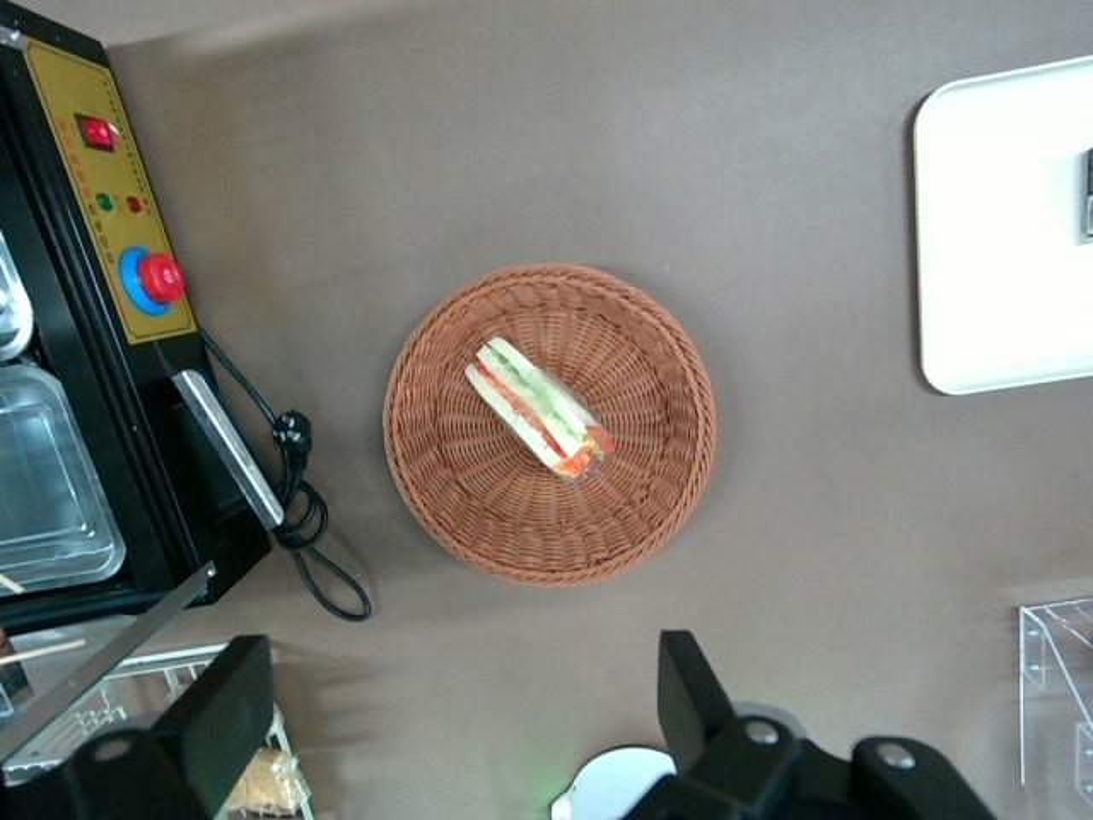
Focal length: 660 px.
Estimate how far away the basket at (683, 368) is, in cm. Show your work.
Physical size ~ 29.3 cm
Edge pixels: (383, 425), (714, 425)
Apparent size = 714 - 383 = 331 px
Distance = focal length * physical size / apparent size = 660 * 29.3 / 331 = 58.4 cm
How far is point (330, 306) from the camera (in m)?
0.624
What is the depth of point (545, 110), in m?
0.570
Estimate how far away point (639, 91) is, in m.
0.562
